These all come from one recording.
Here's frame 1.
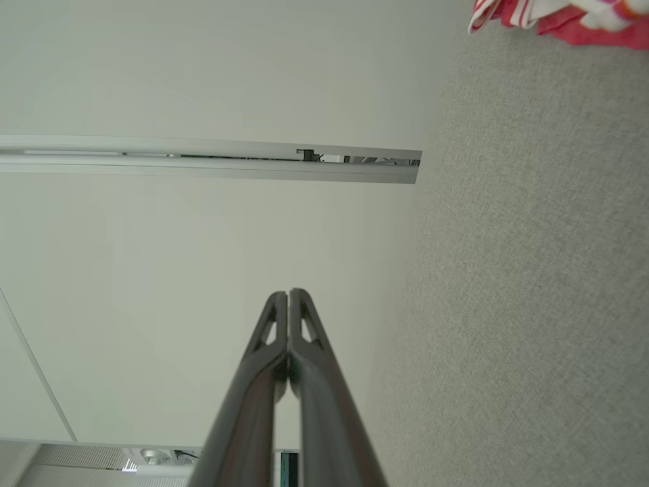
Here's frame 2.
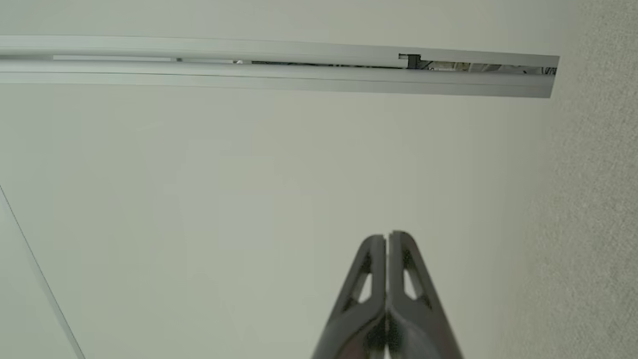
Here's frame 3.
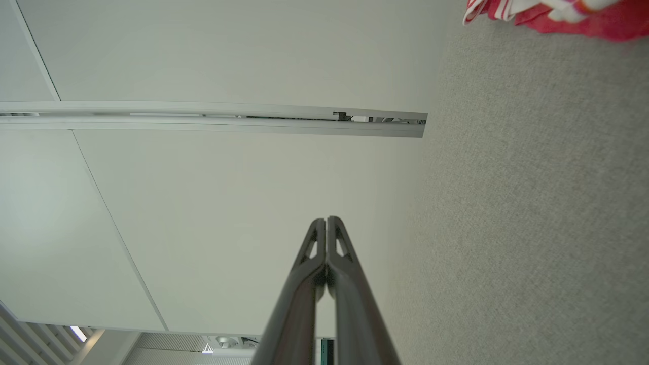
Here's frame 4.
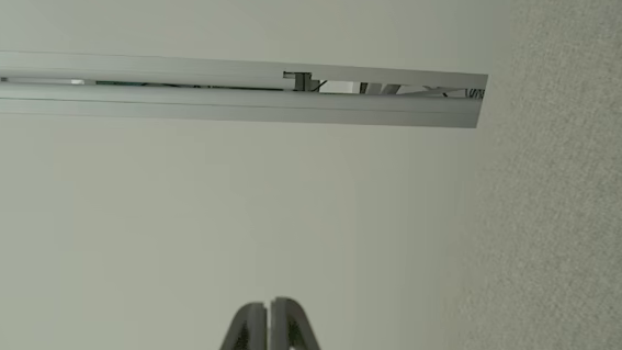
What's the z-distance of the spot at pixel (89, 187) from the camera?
Around 72.5 cm
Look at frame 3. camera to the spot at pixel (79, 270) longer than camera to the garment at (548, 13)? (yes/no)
Yes
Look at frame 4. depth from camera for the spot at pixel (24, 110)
Around 68.6 cm
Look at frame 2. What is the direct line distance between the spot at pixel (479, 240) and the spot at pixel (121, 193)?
Around 68.4 cm
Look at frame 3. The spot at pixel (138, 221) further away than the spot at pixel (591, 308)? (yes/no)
Yes
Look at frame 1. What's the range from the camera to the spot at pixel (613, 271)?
Around 15.2 cm
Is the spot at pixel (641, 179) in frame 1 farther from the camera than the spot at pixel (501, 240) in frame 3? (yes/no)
No
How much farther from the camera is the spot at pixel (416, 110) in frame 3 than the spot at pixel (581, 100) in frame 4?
39.5 cm
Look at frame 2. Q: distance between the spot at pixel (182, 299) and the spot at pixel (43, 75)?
Around 49.5 cm
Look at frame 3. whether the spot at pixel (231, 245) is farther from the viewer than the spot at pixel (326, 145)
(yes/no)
Yes
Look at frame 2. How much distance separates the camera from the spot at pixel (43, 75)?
Around 77.7 cm
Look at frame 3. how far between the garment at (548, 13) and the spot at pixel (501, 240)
Around 15.4 cm
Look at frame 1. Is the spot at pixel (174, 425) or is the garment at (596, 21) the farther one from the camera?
The spot at pixel (174, 425)
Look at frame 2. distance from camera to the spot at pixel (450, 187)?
Around 74.2 cm
